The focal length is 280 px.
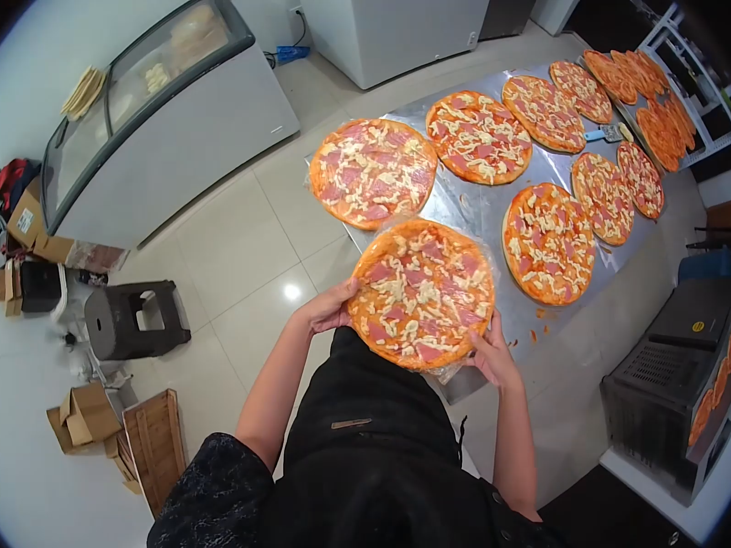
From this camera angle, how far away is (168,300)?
1260 millimetres

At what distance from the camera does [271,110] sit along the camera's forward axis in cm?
103.9

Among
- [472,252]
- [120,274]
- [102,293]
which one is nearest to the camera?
[472,252]

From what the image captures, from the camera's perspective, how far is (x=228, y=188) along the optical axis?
4.630 ft

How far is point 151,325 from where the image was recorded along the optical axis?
1.463m

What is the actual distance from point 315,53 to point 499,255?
183.3 centimetres

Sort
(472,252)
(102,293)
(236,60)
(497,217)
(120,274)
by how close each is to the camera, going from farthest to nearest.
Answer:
1. (120,274)
2. (102,293)
3. (236,60)
4. (497,217)
5. (472,252)

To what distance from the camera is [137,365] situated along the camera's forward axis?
1348 mm

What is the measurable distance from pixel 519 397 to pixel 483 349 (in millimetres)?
99

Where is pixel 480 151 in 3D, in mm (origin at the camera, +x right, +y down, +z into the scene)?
(246, -265, 523)

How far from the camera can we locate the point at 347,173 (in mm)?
531

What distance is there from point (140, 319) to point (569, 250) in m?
2.159

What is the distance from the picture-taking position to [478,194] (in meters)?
0.529

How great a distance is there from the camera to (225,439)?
223 millimetres

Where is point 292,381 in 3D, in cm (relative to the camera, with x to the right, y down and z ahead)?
(-10.9, 16.0, 38.5)

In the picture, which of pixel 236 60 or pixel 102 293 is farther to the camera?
pixel 102 293

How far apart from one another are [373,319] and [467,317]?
156mm

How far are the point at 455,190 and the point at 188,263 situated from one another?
1478 mm

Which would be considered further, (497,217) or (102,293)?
(102,293)

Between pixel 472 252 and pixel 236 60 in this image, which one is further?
pixel 236 60

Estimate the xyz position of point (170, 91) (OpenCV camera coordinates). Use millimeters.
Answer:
(-668, -660, 642)

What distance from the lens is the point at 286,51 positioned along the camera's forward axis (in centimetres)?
140.5

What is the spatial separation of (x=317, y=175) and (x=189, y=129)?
2.732ft
